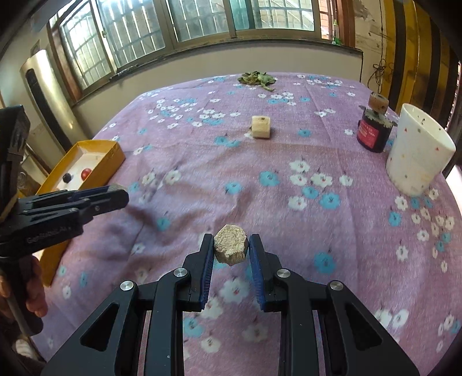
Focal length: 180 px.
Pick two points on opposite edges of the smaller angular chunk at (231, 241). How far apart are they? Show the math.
Actual span ~ 2.8 cm
Edge pixels: (231, 224), (231, 265)
Span in the image = 265 - 224 = 41 px
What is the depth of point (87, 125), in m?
1.45
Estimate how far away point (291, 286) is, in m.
0.07
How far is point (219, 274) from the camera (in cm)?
15.1
